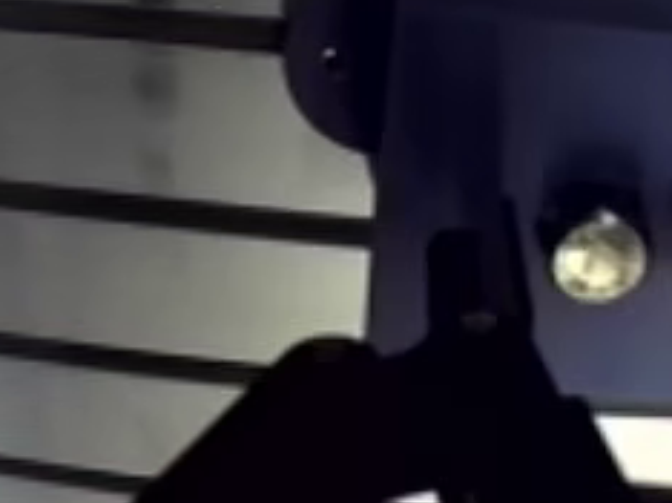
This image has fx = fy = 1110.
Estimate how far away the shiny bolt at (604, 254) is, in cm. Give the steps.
Real span ≈ 1.5 cm
Endpoints: (566, 293), (631, 228)
Span in the image = √((631 − 566)² + (293 − 228)²) = 92 px
Depth = focal length × real span ÷ span in the image = 1110 × 1.5 ÷ 92 = 18.1 cm
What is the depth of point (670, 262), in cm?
18.8
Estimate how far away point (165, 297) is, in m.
0.282
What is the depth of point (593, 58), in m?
0.172
